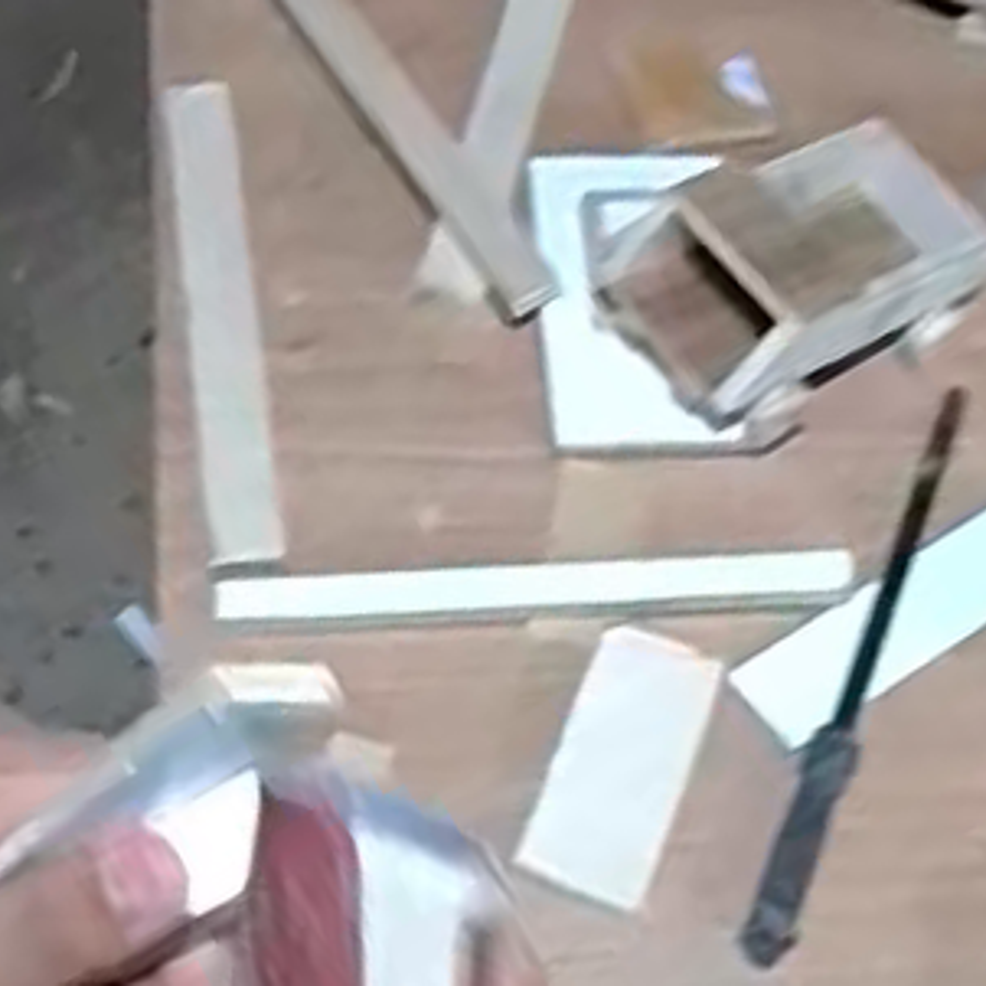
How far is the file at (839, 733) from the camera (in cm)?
80.9
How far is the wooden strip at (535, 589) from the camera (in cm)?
81.6
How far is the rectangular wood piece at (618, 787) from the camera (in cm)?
77.9
